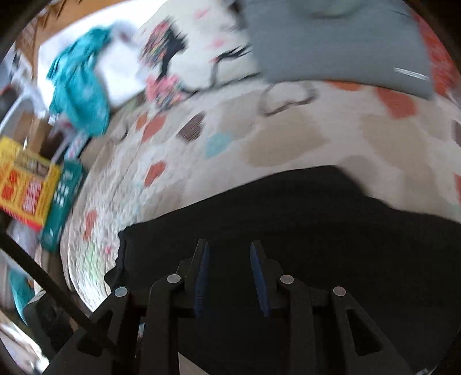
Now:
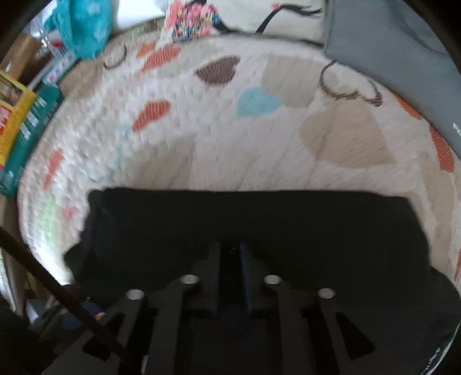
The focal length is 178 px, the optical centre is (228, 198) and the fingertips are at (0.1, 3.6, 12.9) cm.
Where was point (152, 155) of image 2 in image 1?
[159, 199]
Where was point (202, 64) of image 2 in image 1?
[181, 126]
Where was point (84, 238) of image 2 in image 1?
[117, 262]
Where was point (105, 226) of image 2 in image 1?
[129, 249]
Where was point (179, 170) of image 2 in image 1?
[175, 205]
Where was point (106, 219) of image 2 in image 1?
[129, 245]
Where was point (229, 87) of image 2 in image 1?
[200, 138]
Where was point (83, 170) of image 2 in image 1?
[115, 220]
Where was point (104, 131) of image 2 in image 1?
[125, 190]
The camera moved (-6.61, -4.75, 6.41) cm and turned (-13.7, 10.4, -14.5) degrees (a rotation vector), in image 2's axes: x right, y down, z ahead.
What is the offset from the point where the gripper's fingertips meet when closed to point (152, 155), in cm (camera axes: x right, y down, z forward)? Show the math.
Same point in image 1: (159, 199)
Lens distortion: small
With the camera's turn undone = (159, 199) rotated by (13.7, -10.4, 14.5) degrees = (123, 129)
Shift in x = 123 − 152 = -29 px
Pixels from centre = 123 − 228 = -105 px
Depth = (focal length × move right − pixels from centre × move ahead) / shift = (178 × (-6.61) − (-105) × 6.41) / (-29) = (-1176.58 − (-673.05)) / (-29) = -503.53 / (-29) = 17.4 cm
Right of the camera ≈ -8.1 cm
Down from the camera ≈ -4.7 cm
From the fingertips = (right, down, depth) − fingertips = (-8.1, -4.7, 17.4) − (0.1, 3.6, 12.9) = (-8.2, -8.3, 4.5) cm
Between the fingers? no
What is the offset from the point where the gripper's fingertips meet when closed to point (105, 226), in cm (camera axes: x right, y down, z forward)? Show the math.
Same point in image 1: (129, 249)
Lens distortion: large, but it has little effect on this depth
With the camera's turn undone = (129, 249) rotated by (13.7, -10.4, 14.5) degrees = (79, 176)
Shift in y = 176 − 226 = -50 px
Pixels from centre = 176 − 198 = -22 px
Depth = (focal length × move down − pixels from centre × move ahead) / shift = (178 × (-4.75) − (-22) × 6.41) / (-50) = (-845.5 − (-141.02)) / (-50) = -704.48 / (-50) = 14.1 cm
Right of the camera ≈ -11.9 cm
Down from the camera ≈ 2.7 cm
From the fingertips = (right, down, depth) − fingertips = (-11.9, 2.7, 14.1) − (0.1, 3.6, 12.9) = (-12.0, -0.9, 1.2) cm
Between the fingers? no
